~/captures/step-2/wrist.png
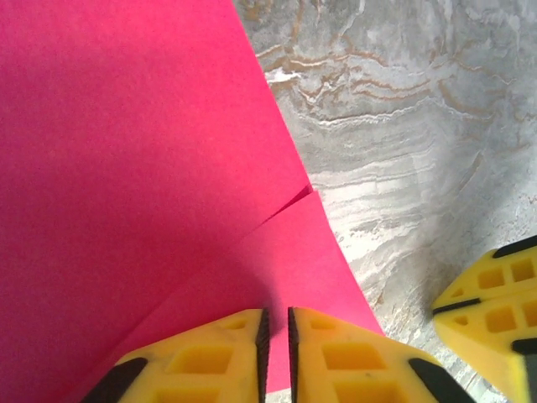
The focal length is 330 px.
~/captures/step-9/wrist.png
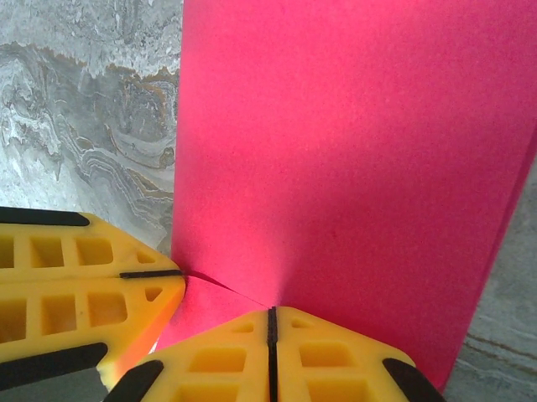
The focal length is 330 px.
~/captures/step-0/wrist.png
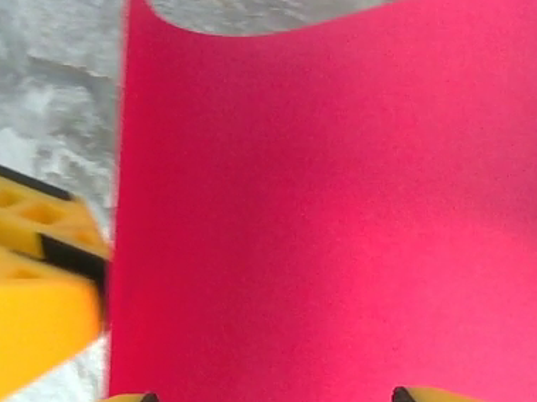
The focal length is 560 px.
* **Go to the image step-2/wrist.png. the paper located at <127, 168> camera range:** 2.7 inches.
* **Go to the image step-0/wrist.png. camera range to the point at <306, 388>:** 6.3 inches.
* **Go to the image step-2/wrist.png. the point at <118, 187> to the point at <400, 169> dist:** 3.8 inches.
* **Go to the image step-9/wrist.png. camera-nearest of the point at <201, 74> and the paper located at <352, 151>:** The paper located at <352, 151>.
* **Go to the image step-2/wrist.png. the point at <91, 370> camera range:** 2.8 inches.
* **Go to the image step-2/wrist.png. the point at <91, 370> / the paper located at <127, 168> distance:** 1.7 inches.
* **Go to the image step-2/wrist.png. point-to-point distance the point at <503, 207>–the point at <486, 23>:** 3.8 inches.
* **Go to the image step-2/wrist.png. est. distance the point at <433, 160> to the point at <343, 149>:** 2.1 inches.
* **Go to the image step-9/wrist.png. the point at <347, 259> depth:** 3.1 inches.
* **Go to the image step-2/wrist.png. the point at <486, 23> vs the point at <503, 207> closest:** The point at <486, 23>.
